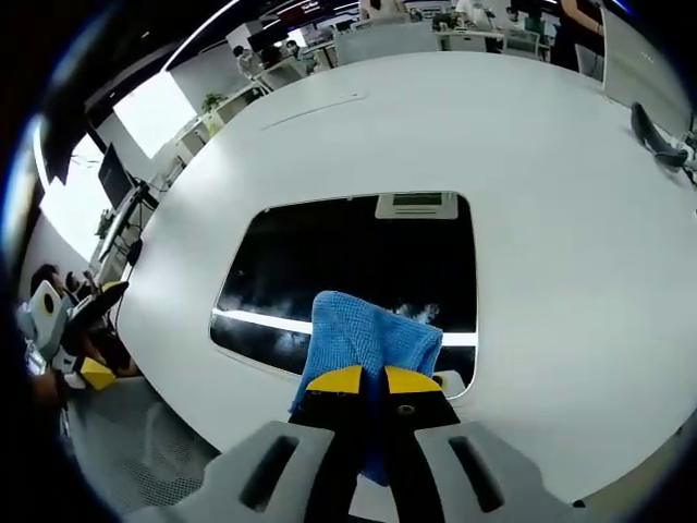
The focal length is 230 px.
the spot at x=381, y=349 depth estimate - 0.112 meters
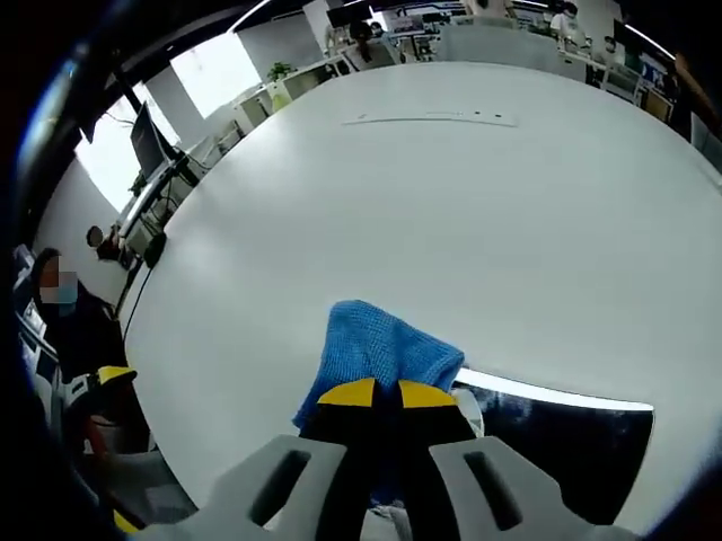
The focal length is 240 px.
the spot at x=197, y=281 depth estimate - 0.255 meters
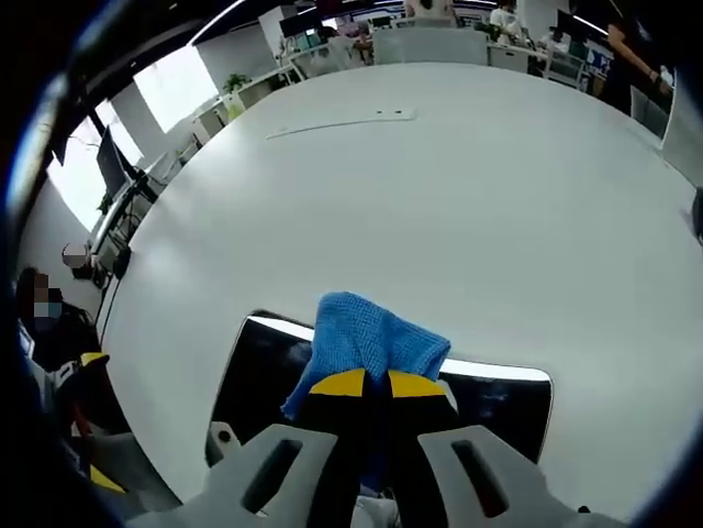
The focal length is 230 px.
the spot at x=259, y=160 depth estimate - 0.345 meters
